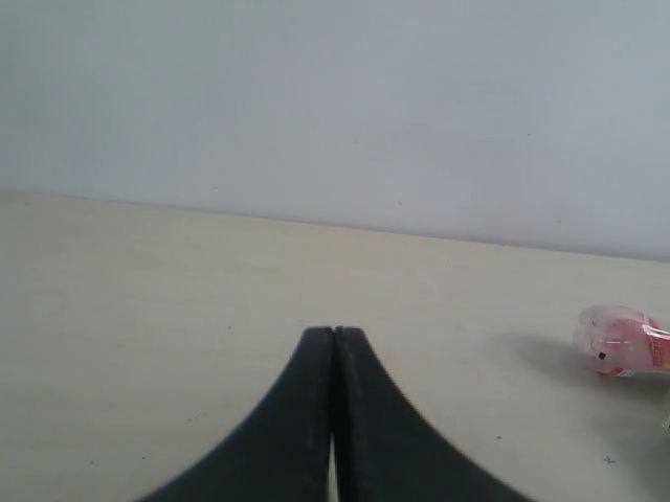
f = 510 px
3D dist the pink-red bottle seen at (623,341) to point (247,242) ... 41.0 cm
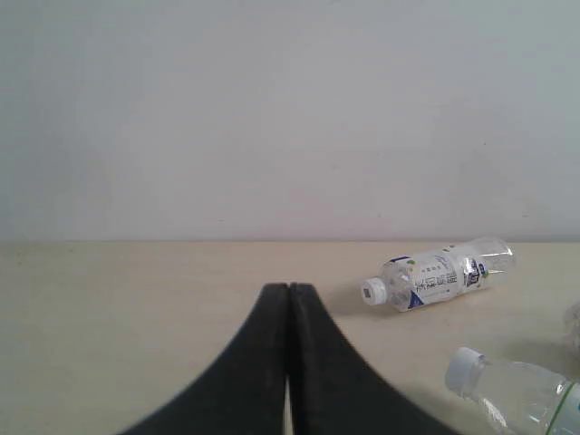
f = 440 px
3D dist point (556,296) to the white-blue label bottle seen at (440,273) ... 18.6 cm
